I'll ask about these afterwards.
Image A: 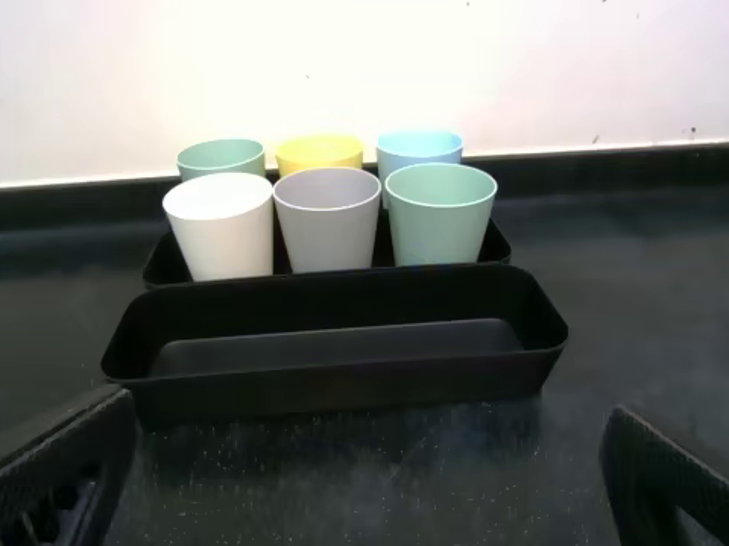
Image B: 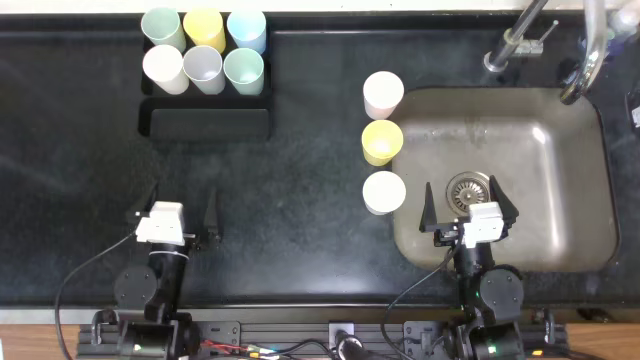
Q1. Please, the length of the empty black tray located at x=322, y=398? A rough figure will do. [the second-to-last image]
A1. about 11 in

